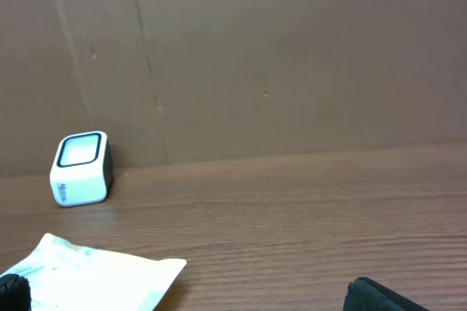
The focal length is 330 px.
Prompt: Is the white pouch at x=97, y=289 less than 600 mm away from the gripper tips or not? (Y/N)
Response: Y

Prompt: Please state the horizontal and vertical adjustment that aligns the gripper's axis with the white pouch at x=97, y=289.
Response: left: 93 mm / down: 173 mm

